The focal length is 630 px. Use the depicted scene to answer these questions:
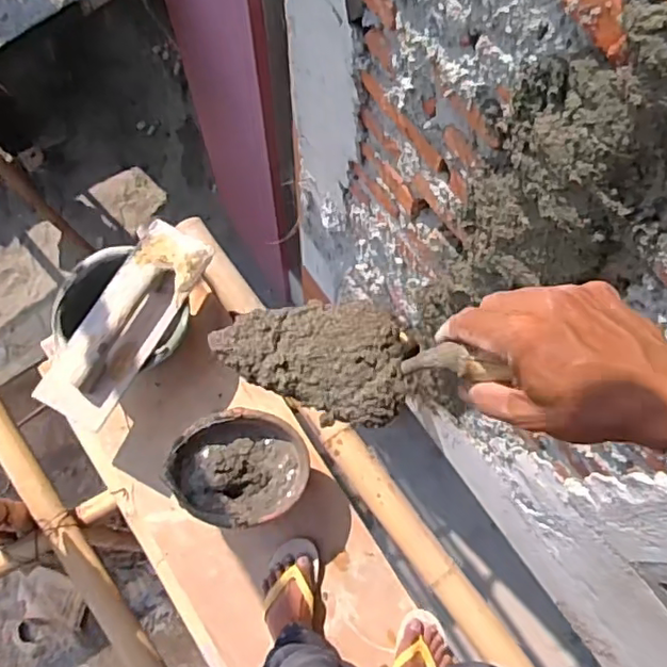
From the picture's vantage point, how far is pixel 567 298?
35.4cm

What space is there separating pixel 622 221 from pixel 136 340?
2.947ft

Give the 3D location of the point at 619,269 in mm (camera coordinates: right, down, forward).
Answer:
(313, -71, 692)

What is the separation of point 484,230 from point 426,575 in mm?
773

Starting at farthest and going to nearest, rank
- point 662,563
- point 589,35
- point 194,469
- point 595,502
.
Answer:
point 194,469 > point 595,502 > point 662,563 > point 589,35

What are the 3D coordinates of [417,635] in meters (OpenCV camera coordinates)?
(0.166, 0.598, 1.252)

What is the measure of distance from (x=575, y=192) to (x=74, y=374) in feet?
3.039

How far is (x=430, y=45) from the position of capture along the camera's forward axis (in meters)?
0.746

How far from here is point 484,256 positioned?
0.893 m

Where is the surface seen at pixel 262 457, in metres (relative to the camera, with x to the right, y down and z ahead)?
(-0.138, 0.243, 1.236)

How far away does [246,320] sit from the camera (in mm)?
421

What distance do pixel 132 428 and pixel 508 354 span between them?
1.153m

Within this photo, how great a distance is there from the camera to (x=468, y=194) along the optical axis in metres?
0.874

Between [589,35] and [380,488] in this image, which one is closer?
[589,35]

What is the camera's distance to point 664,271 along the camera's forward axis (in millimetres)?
621

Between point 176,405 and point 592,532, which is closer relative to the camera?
point 592,532

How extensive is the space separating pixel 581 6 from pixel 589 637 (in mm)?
1517

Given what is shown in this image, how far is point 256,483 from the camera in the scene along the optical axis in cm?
122.2

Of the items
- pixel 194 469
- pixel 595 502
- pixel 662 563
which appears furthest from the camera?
pixel 194 469

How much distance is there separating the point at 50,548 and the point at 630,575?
115.6cm

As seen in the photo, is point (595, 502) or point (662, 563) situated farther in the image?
point (595, 502)

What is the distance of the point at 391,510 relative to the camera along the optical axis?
134.8 centimetres

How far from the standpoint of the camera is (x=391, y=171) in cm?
105.0
